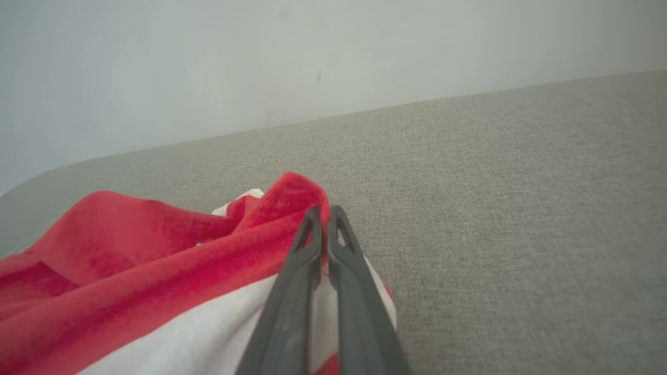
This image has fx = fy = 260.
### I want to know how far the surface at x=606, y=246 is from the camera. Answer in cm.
11.7 cm

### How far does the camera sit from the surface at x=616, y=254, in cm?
11.3 cm

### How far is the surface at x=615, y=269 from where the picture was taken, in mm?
109 mm

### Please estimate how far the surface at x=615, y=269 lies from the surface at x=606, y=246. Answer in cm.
1.3 cm

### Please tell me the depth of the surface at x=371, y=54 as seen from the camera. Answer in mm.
395 mm

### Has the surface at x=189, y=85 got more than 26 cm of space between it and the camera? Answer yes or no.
yes

